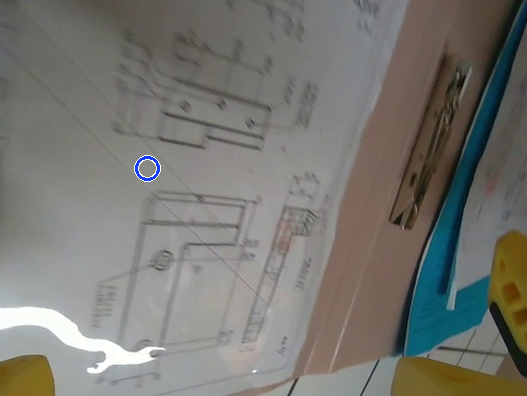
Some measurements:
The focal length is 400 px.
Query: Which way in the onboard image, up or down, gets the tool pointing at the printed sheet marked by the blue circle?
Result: Per the wrist feed, pointing the jaws at the printed sheet marked by the blue circle needs a move up.
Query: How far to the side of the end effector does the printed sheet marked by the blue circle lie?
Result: With respect to the gripper tips, the lateral displacement of the printed sheet marked by the blue circle is 2.5 cm left.
